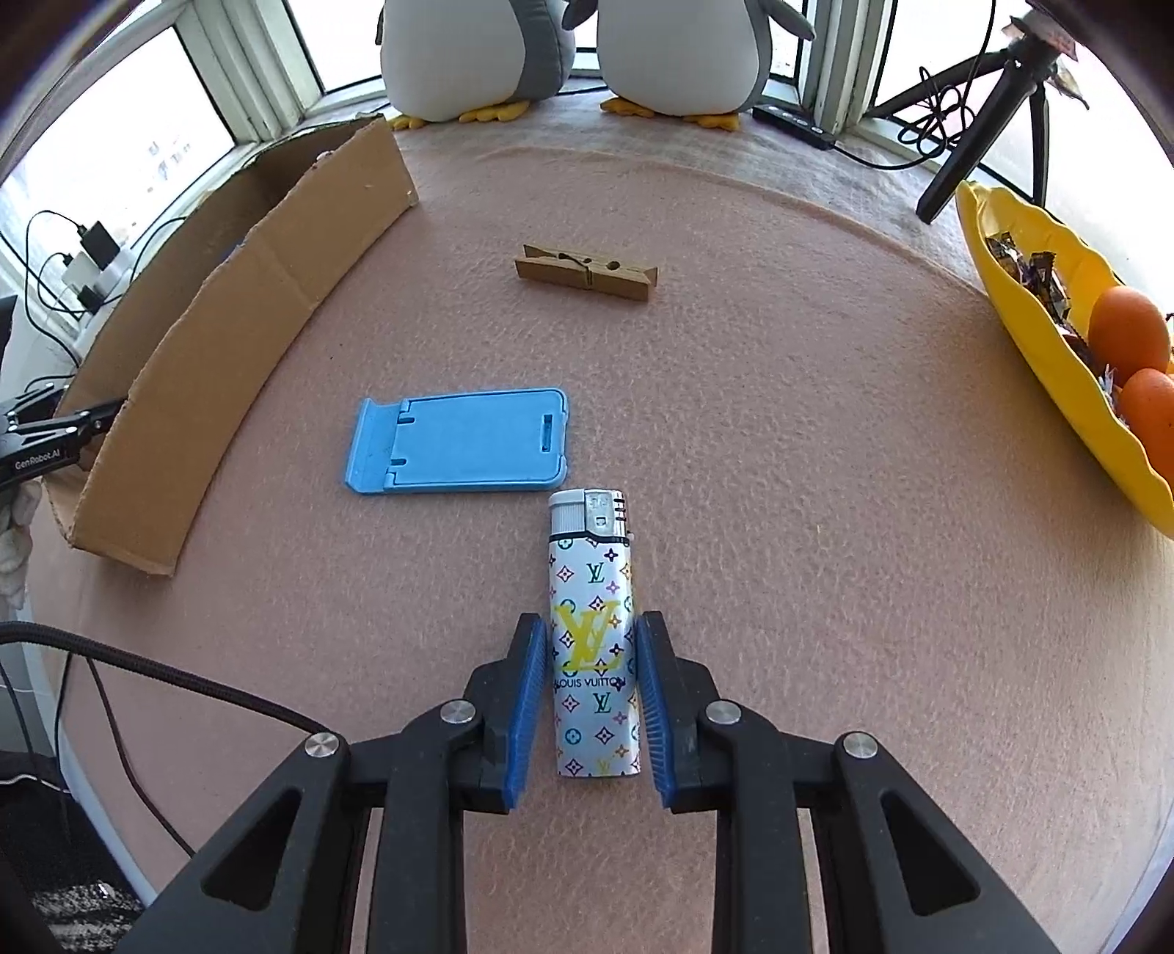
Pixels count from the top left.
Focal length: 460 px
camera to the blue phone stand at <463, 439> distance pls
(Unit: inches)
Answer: 5.8 in
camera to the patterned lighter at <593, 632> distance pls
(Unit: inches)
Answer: 4.5 in
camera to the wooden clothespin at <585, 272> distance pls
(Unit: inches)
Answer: 6.3 in
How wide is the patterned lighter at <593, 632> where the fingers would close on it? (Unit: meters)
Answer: 0.021 m
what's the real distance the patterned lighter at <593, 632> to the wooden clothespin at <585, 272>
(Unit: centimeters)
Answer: 13.3 cm
